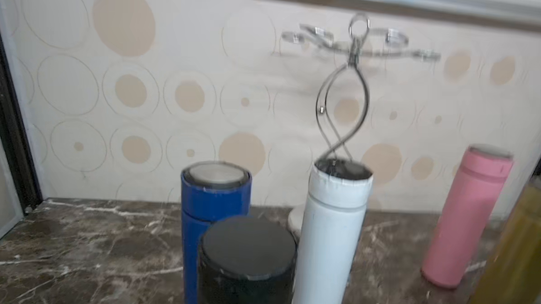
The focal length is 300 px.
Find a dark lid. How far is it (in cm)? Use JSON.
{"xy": [247, 251], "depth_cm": 18.0}
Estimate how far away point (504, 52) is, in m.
0.650
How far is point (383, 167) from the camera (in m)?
0.742
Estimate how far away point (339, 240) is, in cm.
31.6
